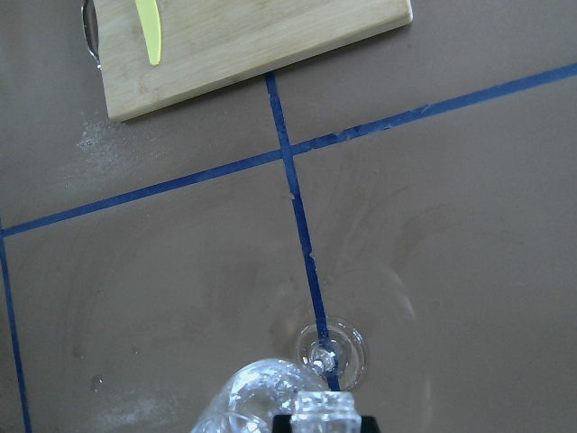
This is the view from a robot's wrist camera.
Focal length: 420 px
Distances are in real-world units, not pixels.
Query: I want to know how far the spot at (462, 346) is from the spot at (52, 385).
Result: about 18 inches
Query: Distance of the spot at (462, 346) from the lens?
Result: about 14 inches
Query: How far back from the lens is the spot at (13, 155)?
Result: about 21 inches
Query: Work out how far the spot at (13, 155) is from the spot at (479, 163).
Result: about 21 inches
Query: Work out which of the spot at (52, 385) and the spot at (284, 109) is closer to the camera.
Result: the spot at (284, 109)
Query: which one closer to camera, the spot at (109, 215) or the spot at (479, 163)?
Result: the spot at (479, 163)
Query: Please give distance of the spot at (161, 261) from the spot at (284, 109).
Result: about 8 inches
